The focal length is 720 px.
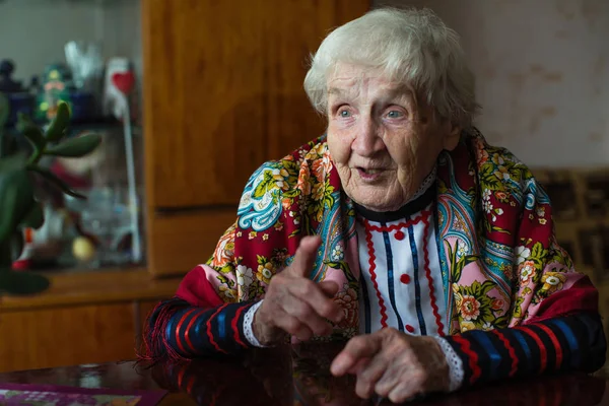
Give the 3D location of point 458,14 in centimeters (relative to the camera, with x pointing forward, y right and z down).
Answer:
(295, 63, -77)

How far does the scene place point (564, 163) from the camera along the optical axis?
3139 mm

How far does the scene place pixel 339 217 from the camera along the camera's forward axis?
1.43 m

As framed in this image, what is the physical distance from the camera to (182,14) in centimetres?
227

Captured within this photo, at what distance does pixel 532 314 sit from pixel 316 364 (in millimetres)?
442

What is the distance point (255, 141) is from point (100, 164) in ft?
1.94

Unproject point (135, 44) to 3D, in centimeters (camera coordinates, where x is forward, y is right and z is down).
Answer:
(240, -56, -53)

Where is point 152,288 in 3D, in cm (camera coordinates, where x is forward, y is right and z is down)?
(232, -49, 28)

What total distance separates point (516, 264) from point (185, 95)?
1.30 meters

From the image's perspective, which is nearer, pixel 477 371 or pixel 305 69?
pixel 477 371

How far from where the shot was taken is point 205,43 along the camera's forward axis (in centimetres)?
230

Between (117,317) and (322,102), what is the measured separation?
116 cm

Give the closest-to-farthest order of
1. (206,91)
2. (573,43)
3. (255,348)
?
(255,348) → (206,91) → (573,43)

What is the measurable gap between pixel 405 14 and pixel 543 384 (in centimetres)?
75

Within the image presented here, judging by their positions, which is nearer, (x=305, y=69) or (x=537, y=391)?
(x=537, y=391)

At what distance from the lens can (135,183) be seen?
2506 millimetres

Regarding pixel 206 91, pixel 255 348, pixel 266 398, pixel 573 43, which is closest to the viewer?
pixel 266 398

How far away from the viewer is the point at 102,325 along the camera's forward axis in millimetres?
2297

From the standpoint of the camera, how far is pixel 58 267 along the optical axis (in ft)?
8.00

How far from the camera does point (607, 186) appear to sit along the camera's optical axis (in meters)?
2.49

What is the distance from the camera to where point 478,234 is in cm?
141

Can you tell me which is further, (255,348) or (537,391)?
(255,348)

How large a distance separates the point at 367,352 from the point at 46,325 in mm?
1546
